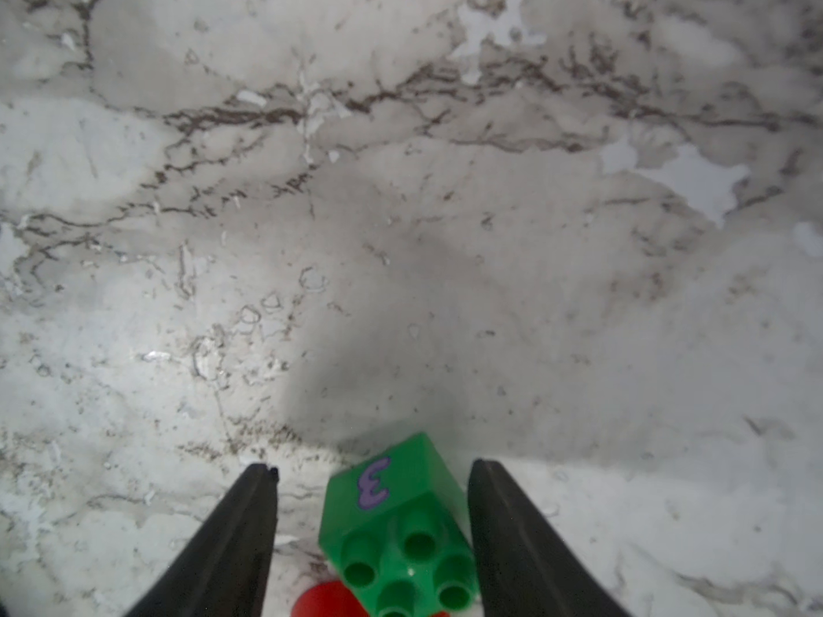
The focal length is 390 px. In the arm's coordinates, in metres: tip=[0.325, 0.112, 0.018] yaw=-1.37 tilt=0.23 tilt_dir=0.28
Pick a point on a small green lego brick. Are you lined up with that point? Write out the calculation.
Small green lego brick: at (396, 517)
Where the gripper would land: (365, 489)
Gap right in the picture ≈ 0.007 m
Gap up in the picture ≈ 0.003 m
Picture right, in the arm's axes = (cos(yaw), sin(yaw)) = (cos(-1.37), sin(-1.37)) = (0.199, -0.980)
Picture up, in the arm's axes = (-sin(yaw), cos(yaw)) = (0.980, 0.199)
Move = gap right · picture right + gap up · picture up = 0.007 · (0.199, -0.980) + 0.003 · (0.980, 0.199) = (0.004, -0.006) m
New position = tip + move = (0.325, 0.112) + (0.004, -0.006) = (0.329, 0.106) m
Length of the move = √(0.004² + (-0.006)²) = 0.007 m
Lined up (within 0.02 m)? 0.007 < 0.02, so yes
